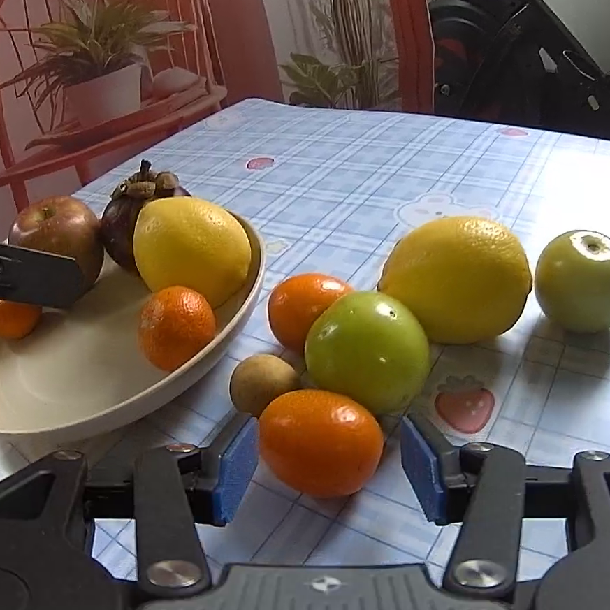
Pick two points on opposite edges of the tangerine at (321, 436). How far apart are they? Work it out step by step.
Real size ≈ 3.3 cm
Opposite edges: (321, 390), (321, 499)
Apparent size = 499 - 390 = 109 px
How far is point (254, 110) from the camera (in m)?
0.55
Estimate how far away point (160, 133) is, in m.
0.82
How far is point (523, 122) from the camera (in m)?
1.03
